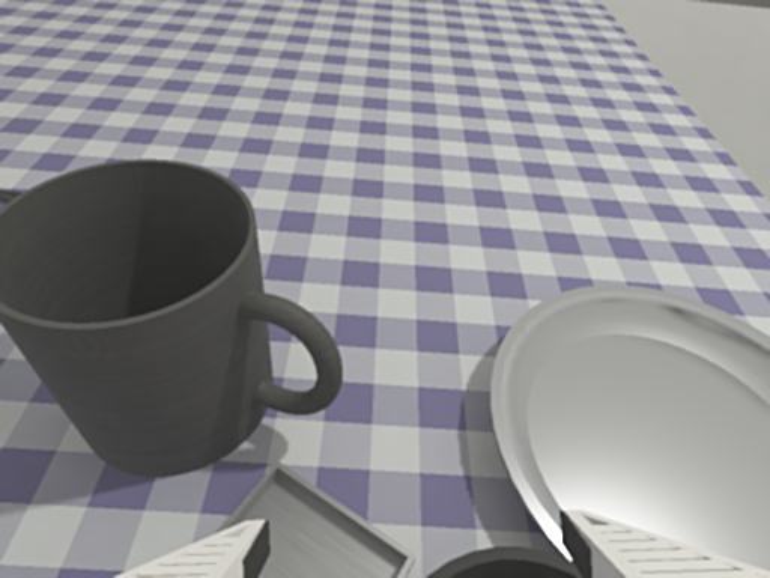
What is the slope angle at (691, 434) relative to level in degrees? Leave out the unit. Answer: 0
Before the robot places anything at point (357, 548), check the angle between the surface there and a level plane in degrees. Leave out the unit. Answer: 0
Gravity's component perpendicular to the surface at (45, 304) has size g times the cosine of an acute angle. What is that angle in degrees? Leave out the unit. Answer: 90
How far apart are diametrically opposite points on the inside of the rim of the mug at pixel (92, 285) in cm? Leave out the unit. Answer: 8.3
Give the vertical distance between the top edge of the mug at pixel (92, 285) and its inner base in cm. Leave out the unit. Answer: 9.4
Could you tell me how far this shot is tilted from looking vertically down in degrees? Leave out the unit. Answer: 45
